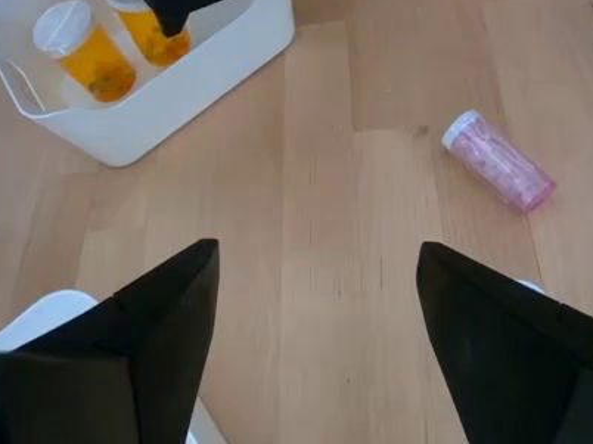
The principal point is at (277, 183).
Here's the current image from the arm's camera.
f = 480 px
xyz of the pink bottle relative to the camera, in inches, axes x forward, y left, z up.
(10.7, -4.4, 1.0)
